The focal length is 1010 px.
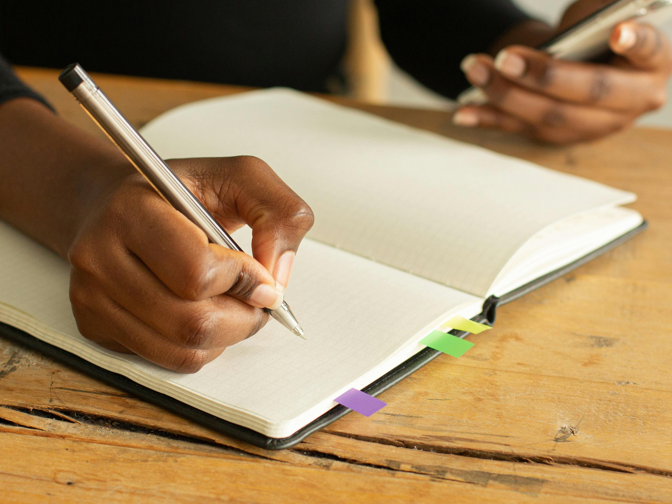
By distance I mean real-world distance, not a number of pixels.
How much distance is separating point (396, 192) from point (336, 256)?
8 centimetres

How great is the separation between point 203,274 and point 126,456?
0.31 ft

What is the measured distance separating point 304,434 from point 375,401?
0.13 feet

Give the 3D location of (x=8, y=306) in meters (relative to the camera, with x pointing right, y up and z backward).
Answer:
(-0.19, -0.03, -0.58)

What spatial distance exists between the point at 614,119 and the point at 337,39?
54 centimetres

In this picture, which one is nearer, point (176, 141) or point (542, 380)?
point (542, 380)

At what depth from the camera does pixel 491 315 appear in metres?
0.60

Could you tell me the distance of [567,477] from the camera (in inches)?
18.9

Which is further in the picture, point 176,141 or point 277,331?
point 176,141

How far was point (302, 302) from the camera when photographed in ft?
1.93

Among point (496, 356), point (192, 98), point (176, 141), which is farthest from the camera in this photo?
point (192, 98)

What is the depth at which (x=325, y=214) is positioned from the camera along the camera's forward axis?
0.69 meters

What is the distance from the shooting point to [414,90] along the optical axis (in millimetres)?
3092

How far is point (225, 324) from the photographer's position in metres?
0.50

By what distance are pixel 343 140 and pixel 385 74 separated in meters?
1.19

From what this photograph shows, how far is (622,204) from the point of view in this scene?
2.58 ft

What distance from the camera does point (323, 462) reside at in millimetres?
485

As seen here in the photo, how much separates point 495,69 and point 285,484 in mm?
494

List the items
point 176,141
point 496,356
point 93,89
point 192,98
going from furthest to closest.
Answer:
point 192,98
point 176,141
point 496,356
point 93,89

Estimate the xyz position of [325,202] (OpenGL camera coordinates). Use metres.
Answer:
(-0.01, 0.03, -0.70)

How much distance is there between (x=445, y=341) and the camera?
0.56m

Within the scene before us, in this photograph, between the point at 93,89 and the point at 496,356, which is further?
the point at 496,356

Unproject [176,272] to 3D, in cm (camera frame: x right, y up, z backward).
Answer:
(-8, -1, -49)
